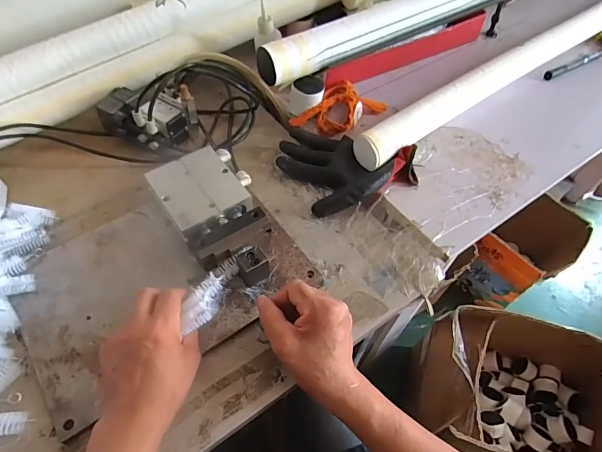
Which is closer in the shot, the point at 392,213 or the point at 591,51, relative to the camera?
the point at 392,213

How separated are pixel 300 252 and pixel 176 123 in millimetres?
268

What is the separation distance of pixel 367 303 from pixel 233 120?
0.376 metres

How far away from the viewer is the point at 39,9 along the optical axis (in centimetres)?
57.3

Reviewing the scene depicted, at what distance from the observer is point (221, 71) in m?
0.563

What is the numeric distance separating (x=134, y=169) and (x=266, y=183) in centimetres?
19.9

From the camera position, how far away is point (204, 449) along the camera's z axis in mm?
356

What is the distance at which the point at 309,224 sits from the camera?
521mm

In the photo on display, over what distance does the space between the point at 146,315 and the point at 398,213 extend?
0.332 meters

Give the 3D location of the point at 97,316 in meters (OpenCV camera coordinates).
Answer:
(-0.229, 0.103, 0.423)

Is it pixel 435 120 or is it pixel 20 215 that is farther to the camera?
pixel 435 120

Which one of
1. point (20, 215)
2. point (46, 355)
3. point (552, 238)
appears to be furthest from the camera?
point (552, 238)

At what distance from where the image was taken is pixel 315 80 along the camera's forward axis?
59.8 cm

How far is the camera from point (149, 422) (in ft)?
1.072

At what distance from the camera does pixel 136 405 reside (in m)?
0.325

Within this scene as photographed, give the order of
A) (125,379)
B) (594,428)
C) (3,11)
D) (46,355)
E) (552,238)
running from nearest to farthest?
(125,379)
(46,355)
(3,11)
(594,428)
(552,238)

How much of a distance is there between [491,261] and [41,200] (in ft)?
3.473

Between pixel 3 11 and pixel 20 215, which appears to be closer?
pixel 20 215

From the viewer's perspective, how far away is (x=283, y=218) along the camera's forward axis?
1.720ft

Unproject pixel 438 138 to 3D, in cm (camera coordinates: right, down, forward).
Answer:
(21.2, -13.3, 60.2)

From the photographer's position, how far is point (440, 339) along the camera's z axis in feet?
2.924

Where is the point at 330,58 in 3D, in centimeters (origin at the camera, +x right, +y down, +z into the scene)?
(4.0, -22.6, 54.1)

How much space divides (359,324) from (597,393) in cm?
87.0
